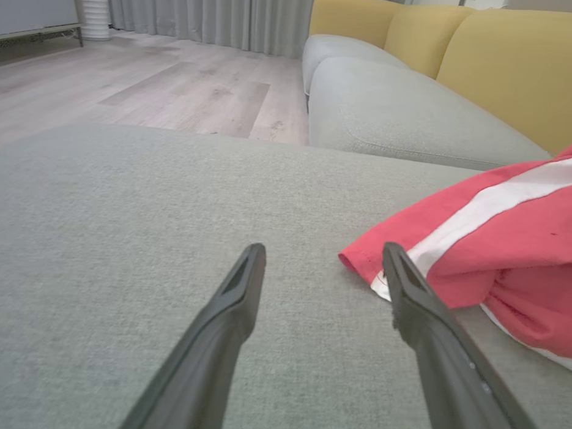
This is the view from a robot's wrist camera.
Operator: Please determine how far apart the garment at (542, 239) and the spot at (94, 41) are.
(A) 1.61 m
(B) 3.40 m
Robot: B
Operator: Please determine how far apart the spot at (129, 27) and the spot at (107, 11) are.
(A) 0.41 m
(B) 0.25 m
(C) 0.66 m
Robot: C
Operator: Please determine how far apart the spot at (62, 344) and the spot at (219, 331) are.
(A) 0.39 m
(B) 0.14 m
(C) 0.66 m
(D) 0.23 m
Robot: B
